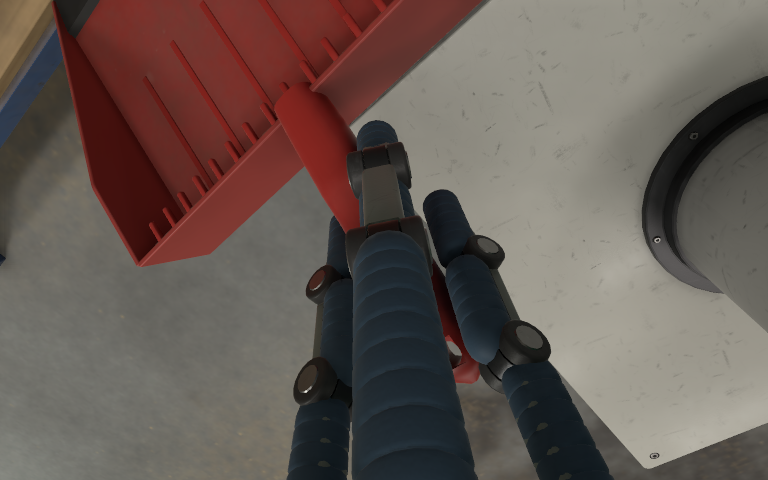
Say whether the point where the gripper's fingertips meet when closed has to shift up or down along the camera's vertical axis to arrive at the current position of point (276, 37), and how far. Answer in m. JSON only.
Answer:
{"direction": "up", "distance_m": 0.092}

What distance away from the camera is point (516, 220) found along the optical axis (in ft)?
1.299

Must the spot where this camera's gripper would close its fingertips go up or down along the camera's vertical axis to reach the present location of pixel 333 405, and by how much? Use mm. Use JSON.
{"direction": "down", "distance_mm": 60}

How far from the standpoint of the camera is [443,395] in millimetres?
59

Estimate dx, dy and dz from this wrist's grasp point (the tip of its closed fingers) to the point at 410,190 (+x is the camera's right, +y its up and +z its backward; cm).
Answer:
(2.1, 3.1, -21.5)

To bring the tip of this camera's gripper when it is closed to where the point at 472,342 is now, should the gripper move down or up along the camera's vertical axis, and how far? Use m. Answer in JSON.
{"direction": "down", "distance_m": 0.043}

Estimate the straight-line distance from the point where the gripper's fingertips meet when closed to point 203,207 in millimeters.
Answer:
93

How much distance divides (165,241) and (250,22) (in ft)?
0.405

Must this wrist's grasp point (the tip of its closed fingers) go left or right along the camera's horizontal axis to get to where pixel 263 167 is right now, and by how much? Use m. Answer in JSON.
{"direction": "left", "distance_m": 0.060}

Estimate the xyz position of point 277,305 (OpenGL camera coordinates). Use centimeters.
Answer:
(-21.0, -12.9, -85.8)

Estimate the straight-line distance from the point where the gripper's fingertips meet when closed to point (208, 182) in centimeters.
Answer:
13.3

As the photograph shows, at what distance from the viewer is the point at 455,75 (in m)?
0.344

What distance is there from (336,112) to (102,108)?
17.9 centimetres

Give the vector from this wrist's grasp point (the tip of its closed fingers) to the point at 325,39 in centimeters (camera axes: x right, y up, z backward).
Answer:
(-2.6, 6.4, 0.7)

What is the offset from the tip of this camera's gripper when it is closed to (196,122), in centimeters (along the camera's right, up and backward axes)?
(-11.2, 5.5, -7.9)

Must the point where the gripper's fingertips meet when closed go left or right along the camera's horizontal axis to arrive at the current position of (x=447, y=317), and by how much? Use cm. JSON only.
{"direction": "right", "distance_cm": 1.9}

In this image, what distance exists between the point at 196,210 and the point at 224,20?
112mm

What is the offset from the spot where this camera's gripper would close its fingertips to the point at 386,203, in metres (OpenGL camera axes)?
(-0.002, -0.004, 0.065)

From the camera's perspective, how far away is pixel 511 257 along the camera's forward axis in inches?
16.27

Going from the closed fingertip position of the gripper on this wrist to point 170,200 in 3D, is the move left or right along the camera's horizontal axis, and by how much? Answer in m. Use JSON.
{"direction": "left", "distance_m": 0.133}
